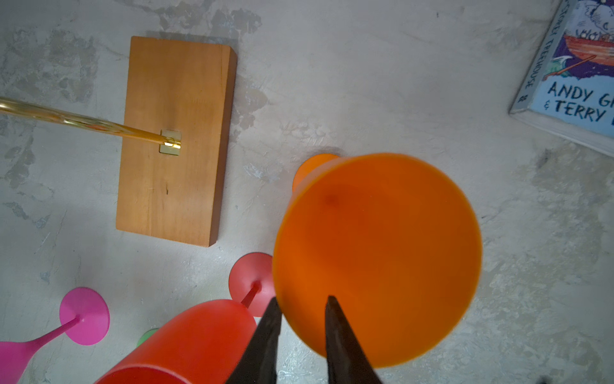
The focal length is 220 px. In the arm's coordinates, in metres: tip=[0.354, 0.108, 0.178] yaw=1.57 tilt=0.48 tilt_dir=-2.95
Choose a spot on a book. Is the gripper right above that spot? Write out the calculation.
Book: pixel (557, 108)
Going straight down, the gripper lands at: (304, 313)
Offset right in the image ≈ 0.226 m
Offset up in the image ≈ 0.124 m
Image right, in the arm's axes = (cos(yaw), sin(yaw)) = (cos(1.57), sin(1.57)) = (0.001, 1.000)
Image up, in the arm's axes = (-sin(yaw), cos(yaw)) = (-1.000, 0.001)
Move = offset right · image right + offset up · image up = 0.226 · (0.001, 1.000) + 0.124 · (-1.000, 0.001) = (-0.124, 0.226) m
Target = tip + move = (0.354, 0.108) + (-0.124, 0.226) = (0.230, 0.334) m
Length of the move = √((-0.124)² + 0.226²) = 0.258 m
Lined up (within 0.02 m)? 0.258 ≥ 0.02, so no
